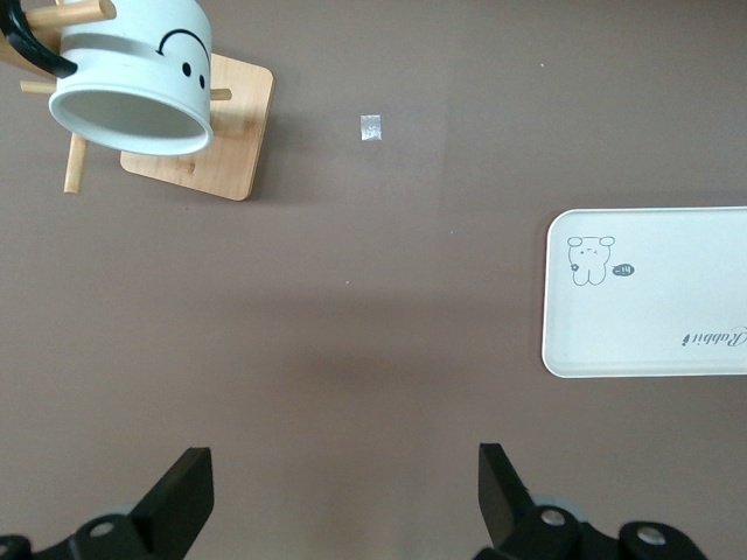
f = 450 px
The black handle: left or right of the hand?
Left, judging by the image.
If the gripper moves 200 mm in the direction it points, is it still short of the black handle, or not? (Y/N)
N
side-to-side offset of the wooden peg seen at column 76, row 160 from fingertips
205 mm left to line up with the wooden peg seen at column 76, row 160.
What is the remaining forward travel for the fingers to reach the wooden peg seen at column 76, row 160?
The wooden peg seen at column 76, row 160 is 168 mm ahead.
